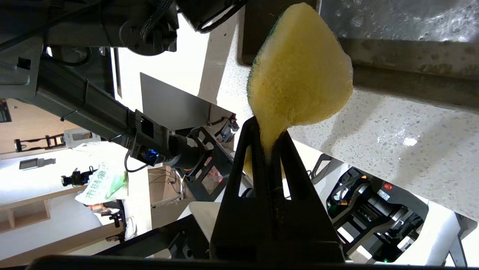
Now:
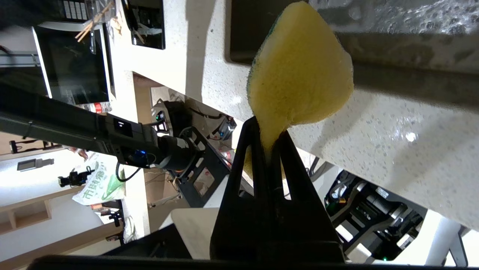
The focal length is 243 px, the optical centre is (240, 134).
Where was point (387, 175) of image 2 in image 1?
[393, 171]
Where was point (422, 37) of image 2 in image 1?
[425, 45]
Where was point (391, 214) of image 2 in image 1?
[392, 217]
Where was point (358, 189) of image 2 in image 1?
[360, 191]
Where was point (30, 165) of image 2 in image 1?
[32, 165]
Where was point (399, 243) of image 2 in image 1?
[399, 246]
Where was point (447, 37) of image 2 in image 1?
[448, 43]
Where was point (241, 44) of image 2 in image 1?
[253, 47]
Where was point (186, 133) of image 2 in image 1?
[195, 133]
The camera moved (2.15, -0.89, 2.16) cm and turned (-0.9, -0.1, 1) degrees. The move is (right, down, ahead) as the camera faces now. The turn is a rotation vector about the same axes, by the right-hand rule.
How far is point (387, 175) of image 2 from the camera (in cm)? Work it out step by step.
In image 1: (393, 171)
Lens distortion: small
Corrected for the turn = (393, 171) rotated by (0.9, 0.1, -1) degrees = (394, 164)
Shift in y = 164 - 175 = -11 px
Pixels from centre = 164 - 134 = 30 px
Depth = (focal length * move down - pixels from centre * move ahead) / shift = (243 * (-0.89) - 30 * 2.16) / (-11) = (-216.27 - 64.8) / (-11) = -281.07 / (-11) = 25.6 cm
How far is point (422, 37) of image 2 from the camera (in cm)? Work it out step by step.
In image 1: (425, 45)
Lens distortion: small
Corrected for the turn = (425, 45) rotated by (0.9, 0.1, -1) degrees = (425, 37)
Shift in x = 425 - 422 = 3 px, too small to triangulate
Depth: about 36.7 cm
